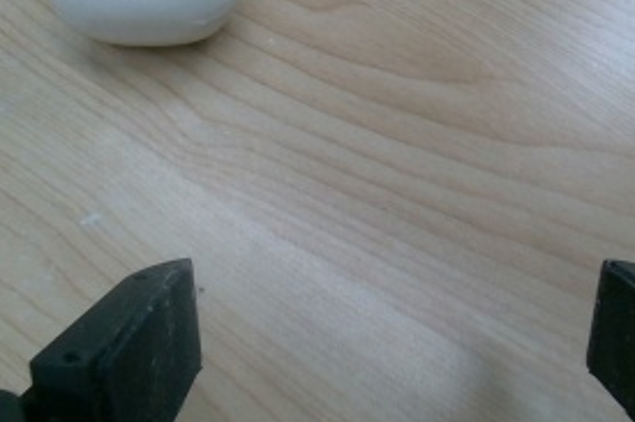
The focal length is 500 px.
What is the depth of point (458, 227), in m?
0.139
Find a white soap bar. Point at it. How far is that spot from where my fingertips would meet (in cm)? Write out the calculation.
Where the fingertips would meet: pixel (394, 289), depth ≈ 11.2 cm
White soap bar: pixel (125, 12), depth ≈ 13.2 cm
Ahead = object depth − fingertip depth = 13.2 − 11.2 = 2.0 cm
Right of the fingertips ≈ -6.9 cm
Down from the fingertips ≈ -7.2 cm
Distance = √(ahead² + right² + down²) = √(2.0² + (-6.9)² + (-7.2)²) = 10.2 cm
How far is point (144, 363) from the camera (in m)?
0.073
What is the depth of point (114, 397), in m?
0.065
